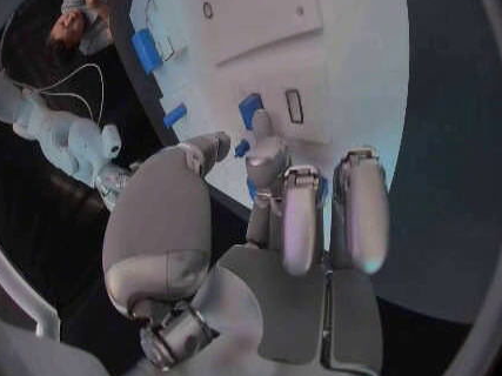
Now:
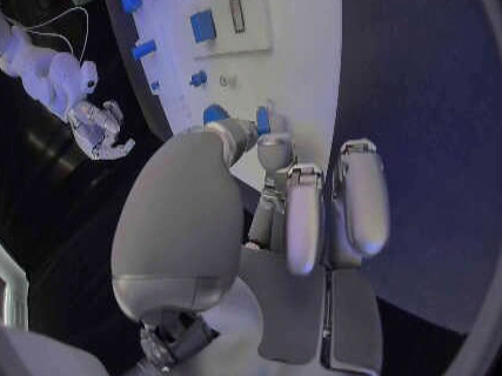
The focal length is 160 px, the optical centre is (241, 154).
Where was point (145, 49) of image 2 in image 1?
[175, 116]
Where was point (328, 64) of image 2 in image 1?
[384, 156]
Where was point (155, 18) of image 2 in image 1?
[184, 84]
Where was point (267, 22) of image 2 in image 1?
[328, 118]
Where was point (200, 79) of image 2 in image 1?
[243, 151]
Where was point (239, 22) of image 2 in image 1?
[296, 114]
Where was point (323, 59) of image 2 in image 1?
[380, 152]
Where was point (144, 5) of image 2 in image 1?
[167, 67]
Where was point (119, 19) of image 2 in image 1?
[136, 74]
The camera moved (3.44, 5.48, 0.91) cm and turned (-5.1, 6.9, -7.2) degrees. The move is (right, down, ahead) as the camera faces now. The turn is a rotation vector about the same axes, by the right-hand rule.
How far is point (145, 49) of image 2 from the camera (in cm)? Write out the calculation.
In image 1: (175, 116)
Lens distortion: too large to triangulate
Depth by eye ≈ 20.4 cm
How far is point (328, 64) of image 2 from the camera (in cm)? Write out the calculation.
In image 1: (384, 156)
Lens distortion: too large to triangulate
Depth by eye ≈ 9.3 cm
